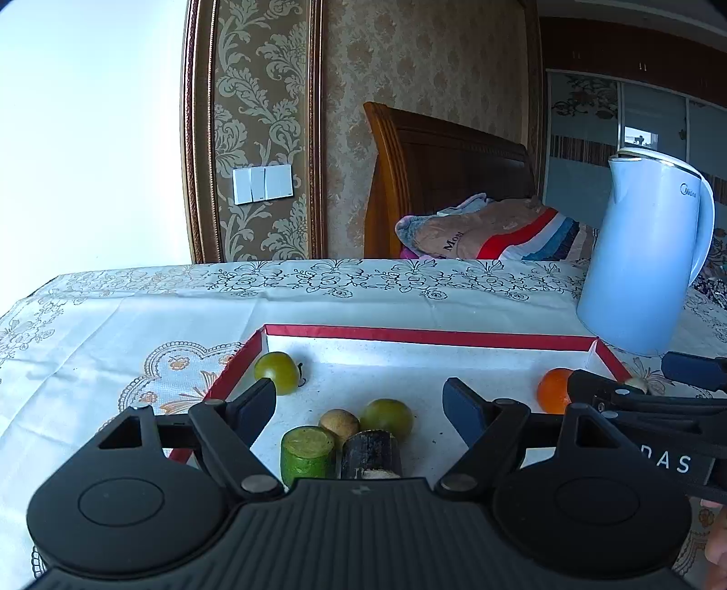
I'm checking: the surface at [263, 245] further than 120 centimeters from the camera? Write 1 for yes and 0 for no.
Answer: 0
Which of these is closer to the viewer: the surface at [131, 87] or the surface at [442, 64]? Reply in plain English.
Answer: The surface at [131, 87] is in front.
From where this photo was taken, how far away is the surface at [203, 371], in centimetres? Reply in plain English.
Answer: Close to 28 centimeters.
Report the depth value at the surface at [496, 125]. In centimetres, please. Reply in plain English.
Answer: The depth is 182 centimeters.
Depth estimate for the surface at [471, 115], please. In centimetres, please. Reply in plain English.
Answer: Close to 156 centimeters.
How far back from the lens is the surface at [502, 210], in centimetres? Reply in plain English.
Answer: The depth is 137 centimeters.
